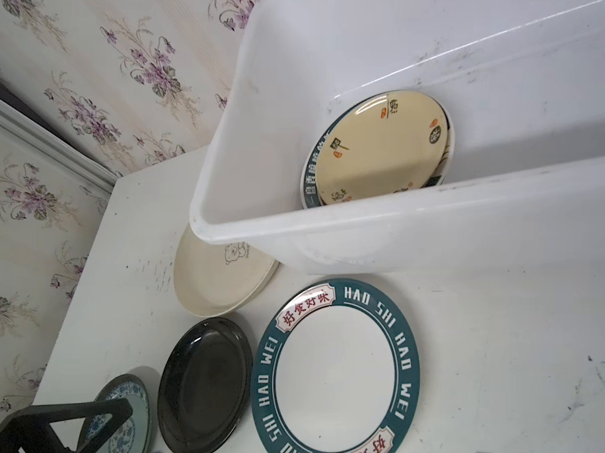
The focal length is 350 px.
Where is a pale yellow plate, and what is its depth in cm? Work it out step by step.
Pixel: (383, 147)
Edge pixels: (319, 155), (447, 132)
Span in the image = √((447 − 319)² + (155 − 132)²) = 130 px
True span ≈ 14.8 cm
Depth = focal length × true span ÷ span in the image = 350 × 14.8 ÷ 130 = 39.8 cm
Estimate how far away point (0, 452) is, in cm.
24.0
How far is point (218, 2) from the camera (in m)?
0.470
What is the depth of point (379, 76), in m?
0.449
